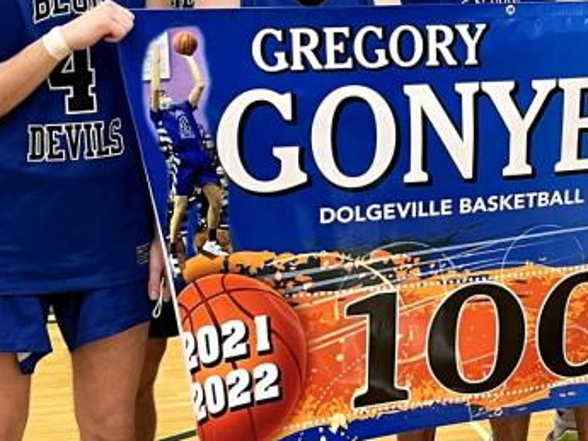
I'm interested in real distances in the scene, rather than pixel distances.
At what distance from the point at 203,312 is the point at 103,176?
343mm

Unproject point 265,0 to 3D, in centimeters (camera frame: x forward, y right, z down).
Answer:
(312, -6, -47)

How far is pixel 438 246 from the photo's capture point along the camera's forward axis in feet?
10.5

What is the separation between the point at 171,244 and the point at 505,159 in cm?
78

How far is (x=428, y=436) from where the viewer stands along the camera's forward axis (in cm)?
368

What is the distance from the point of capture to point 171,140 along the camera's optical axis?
2950mm

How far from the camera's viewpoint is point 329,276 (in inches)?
123

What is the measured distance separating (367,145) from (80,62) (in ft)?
2.07

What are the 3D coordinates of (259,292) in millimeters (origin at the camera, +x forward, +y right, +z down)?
(3056, -70, 151)

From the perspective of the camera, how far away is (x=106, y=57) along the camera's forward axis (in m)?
2.92

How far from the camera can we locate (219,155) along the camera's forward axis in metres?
3.01

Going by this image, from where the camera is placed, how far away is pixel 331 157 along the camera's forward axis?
10.1 ft

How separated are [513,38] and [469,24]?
0.37 ft

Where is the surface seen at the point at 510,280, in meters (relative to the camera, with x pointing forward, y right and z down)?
(3.25, 0.49, 0.14)

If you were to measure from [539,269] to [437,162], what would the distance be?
356mm

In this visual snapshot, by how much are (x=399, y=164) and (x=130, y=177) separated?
581mm

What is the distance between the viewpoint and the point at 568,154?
325 centimetres

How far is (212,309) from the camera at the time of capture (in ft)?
9.88
